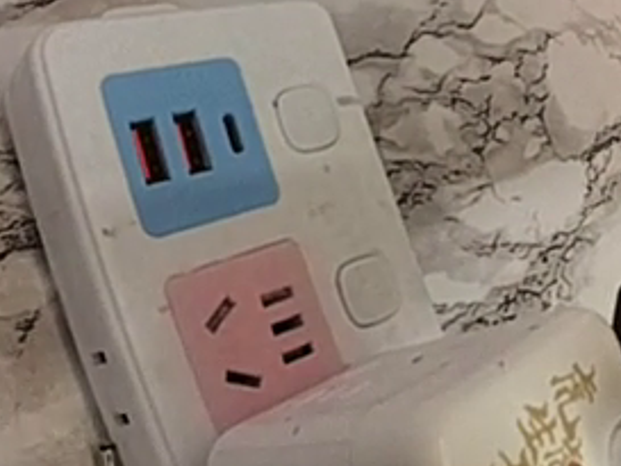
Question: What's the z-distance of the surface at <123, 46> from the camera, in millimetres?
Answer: 153 millimetres

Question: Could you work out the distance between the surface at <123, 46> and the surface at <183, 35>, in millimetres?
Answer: 15 millimetres

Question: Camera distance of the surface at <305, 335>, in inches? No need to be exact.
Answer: 6 inches

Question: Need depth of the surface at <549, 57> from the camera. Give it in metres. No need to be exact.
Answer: 0.29 metres

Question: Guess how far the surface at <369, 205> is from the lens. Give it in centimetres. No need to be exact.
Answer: 18 centimetres

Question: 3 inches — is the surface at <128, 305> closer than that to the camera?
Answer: No

